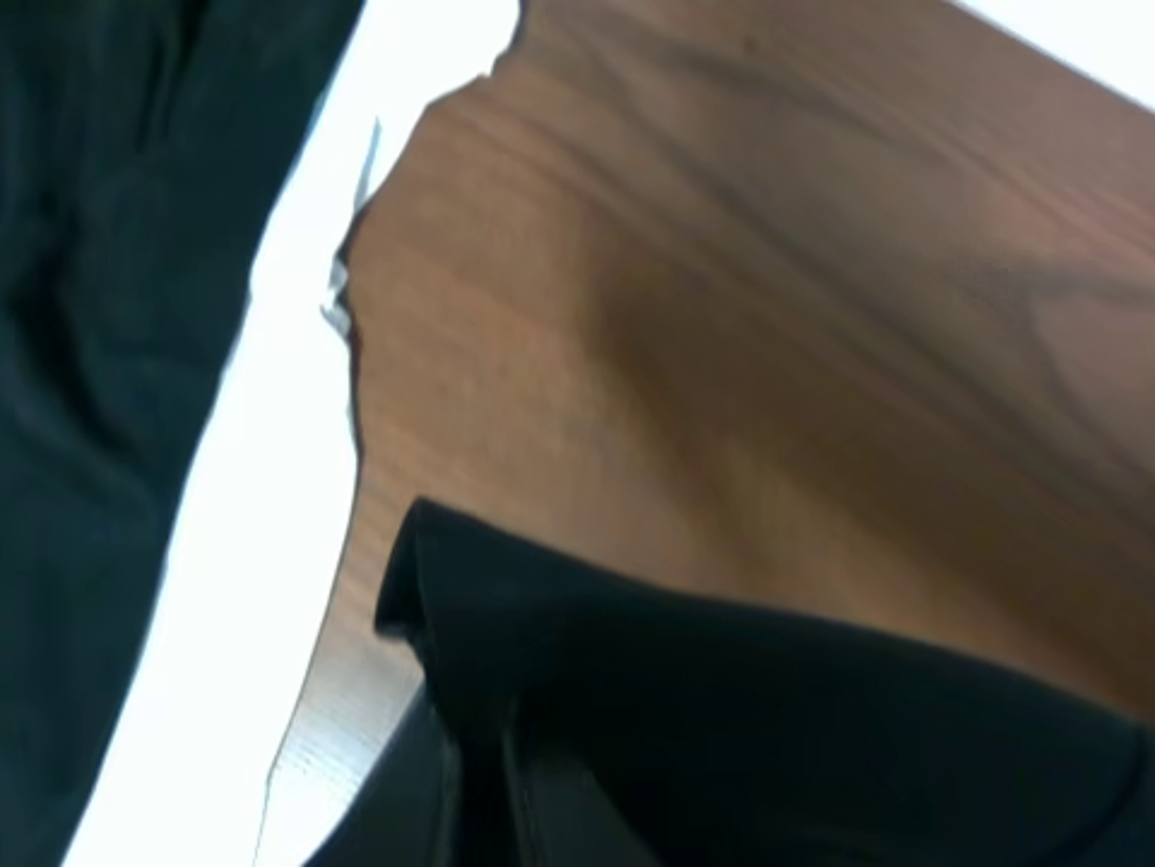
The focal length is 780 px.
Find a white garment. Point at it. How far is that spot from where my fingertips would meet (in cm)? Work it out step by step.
Where the fingertips would meet: pixel (474, 711), depth ≈ 9.5 cm
White garment: pixel (174, 815), depth ≈ 28.1 cm
Ahead = object depth - fingertip depth = 28.1 - 9.5 = 18.6 cm
Right of the fingertips ≈ -11.1 cm
Down from the fingertips ≈ 10.4 cm
Total distance = √(ahead² + right² + down²) = √(18.6² + (-11.1)² + 10.4²) = 24.0 cm
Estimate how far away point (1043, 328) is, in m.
0.31
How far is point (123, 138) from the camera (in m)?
0.29
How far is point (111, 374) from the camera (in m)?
0.28
